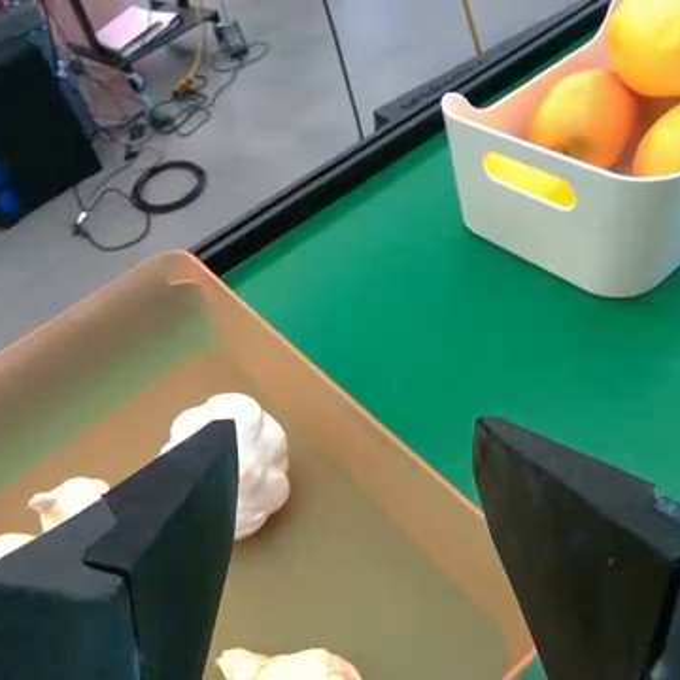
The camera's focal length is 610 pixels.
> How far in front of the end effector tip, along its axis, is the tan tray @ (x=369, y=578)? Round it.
11 centimeters more.
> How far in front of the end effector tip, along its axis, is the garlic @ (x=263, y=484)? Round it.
13 centimeters more.
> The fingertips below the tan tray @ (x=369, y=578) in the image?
No.
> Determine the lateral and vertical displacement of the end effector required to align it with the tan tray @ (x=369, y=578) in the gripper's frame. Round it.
To line the gripper up with the tan tray @ (x=369, y=578) in its own frame, it should move 2 centimeters to the right and 12 centimeters down.
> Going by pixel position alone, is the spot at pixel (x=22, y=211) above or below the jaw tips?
In the frame, the spot at pixel (x=22, y=211) is above the jaw tips.
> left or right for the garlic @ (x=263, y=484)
The garlic @ (x=263, y=484)? left.
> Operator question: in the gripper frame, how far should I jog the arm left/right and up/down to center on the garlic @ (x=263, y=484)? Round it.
In the gripper's own frame, pointing the fingers straight at the garlic @ (x=263, y=484) calls for a shift of 2 centimeters to the left and 9 centimeters down.
